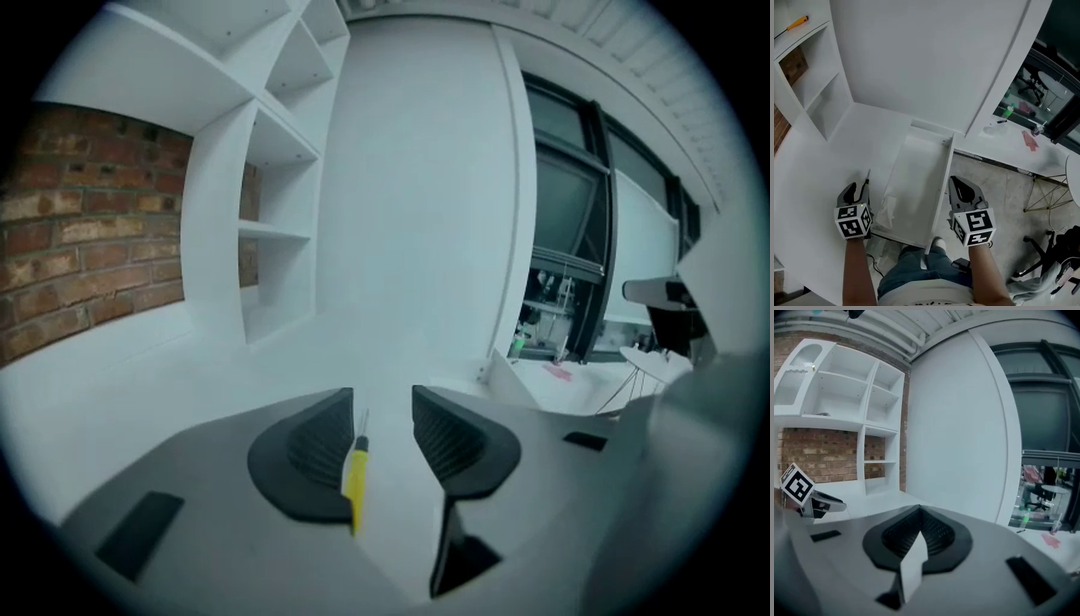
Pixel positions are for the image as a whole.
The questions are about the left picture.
### What depth would a depth sensor at the camera report for pixel (488, 309)? Tell me briefly.
78 centimetres from the camera.

### Need to know if pixel (300, 225) is further from the camera than pixel (522, 232).
No.

### How far is pixel (419, 236) located from pixel (544, 264)? Tell me briefly.
87 centimetres

